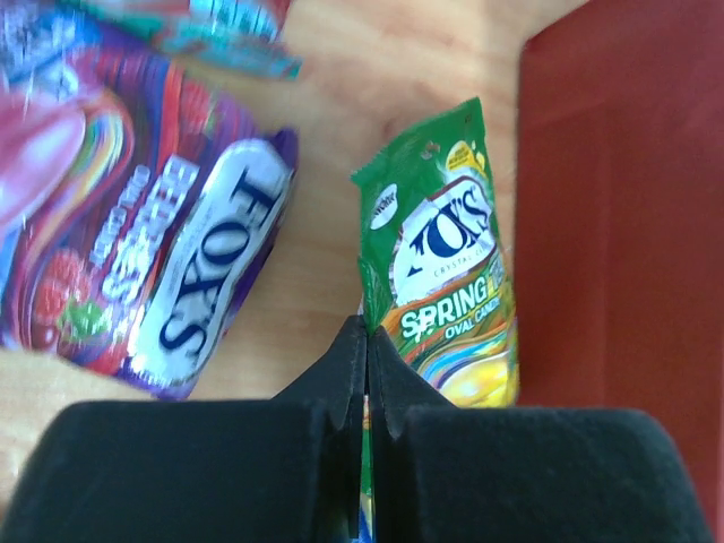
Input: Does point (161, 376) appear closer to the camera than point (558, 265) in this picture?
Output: Yes.
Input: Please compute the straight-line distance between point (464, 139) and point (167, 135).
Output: 0.109 m.
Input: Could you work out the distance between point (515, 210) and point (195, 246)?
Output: 0.186 m.
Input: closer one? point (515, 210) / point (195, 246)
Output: Point (195, 246).
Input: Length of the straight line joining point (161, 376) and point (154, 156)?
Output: 0.078 m.
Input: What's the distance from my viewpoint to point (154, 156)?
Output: 0.154 m.
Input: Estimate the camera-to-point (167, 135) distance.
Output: 0.156 m.
